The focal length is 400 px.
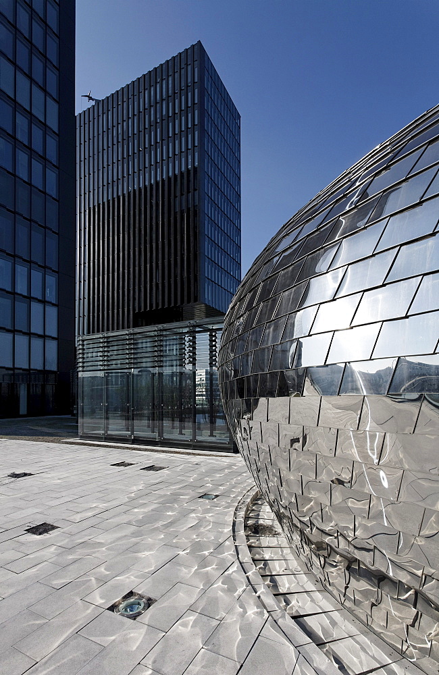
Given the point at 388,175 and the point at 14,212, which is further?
the point at 14,212

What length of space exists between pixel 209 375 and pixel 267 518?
766cm

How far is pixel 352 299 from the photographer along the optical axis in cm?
232

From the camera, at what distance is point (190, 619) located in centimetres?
352

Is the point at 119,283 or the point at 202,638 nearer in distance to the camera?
the point at 202,638

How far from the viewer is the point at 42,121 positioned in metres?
32.6

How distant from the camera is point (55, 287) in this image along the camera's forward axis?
1299 inches

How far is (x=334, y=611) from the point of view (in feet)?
11.9

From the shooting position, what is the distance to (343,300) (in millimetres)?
2373

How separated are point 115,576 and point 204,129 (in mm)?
50503

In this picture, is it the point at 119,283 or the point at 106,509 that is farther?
the point at 119,283

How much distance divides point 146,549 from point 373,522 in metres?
3.77

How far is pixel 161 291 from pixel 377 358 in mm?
47138

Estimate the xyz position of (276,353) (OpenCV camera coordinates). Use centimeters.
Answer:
(41, 11, 284)

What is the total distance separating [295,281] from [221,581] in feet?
10.9

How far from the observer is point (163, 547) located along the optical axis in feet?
16.8

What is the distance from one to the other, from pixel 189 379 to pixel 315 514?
453 inches

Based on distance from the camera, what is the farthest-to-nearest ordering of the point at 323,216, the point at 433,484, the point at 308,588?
the point at 308,588, the point at 323,216, the point at 433,484

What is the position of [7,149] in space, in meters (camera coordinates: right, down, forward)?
(-15.60, -13.82, 29.30)

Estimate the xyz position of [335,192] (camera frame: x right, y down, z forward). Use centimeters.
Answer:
(93, -117, 321)

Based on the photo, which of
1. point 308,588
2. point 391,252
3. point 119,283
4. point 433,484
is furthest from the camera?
point 119,283

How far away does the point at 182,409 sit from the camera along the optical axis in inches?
554

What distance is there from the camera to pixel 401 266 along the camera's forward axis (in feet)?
6.91
